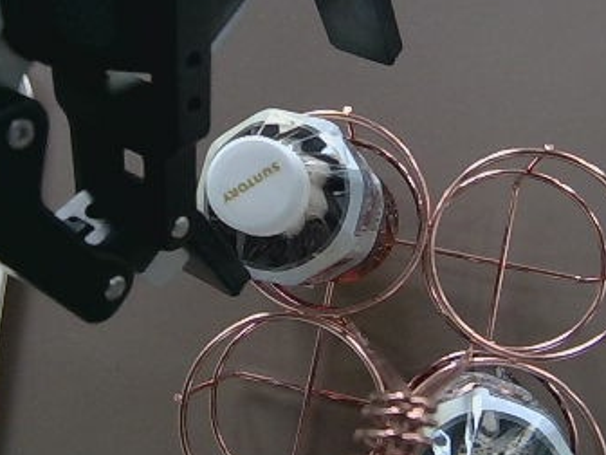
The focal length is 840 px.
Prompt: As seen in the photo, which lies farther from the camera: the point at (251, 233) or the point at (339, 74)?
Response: The point at (339, 74)

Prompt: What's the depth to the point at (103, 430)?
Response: 18 inches

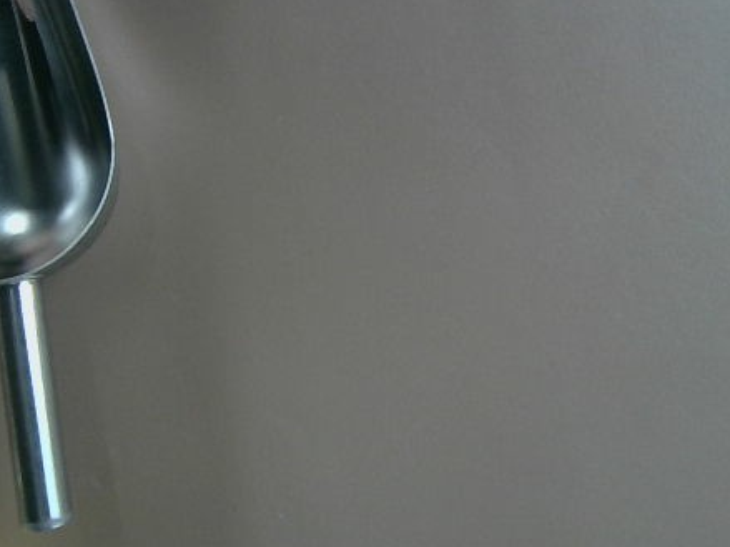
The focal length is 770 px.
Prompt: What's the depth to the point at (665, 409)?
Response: 14 inches

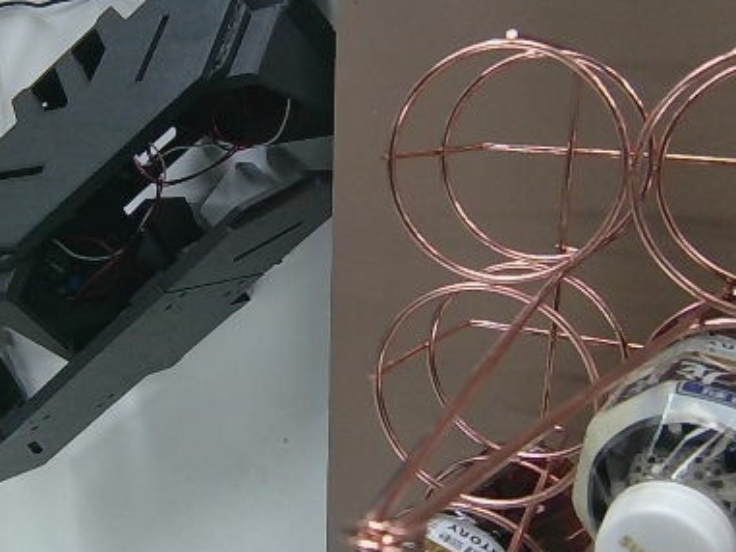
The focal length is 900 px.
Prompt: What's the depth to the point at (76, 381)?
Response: 23 inches

